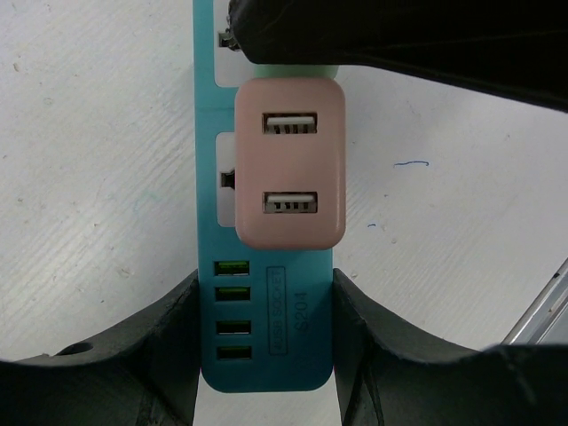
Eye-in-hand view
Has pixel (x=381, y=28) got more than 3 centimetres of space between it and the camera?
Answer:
yes
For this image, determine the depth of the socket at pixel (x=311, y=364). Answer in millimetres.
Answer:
roughly 124 millimetres
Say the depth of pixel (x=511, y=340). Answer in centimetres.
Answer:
roughly 23.0 centimetres
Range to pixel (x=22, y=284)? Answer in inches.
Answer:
roughly 6.4 inches
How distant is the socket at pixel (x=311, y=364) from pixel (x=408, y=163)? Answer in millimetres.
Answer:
roughly 134 millimetres
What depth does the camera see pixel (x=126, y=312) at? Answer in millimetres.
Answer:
roughly 174 millimetres
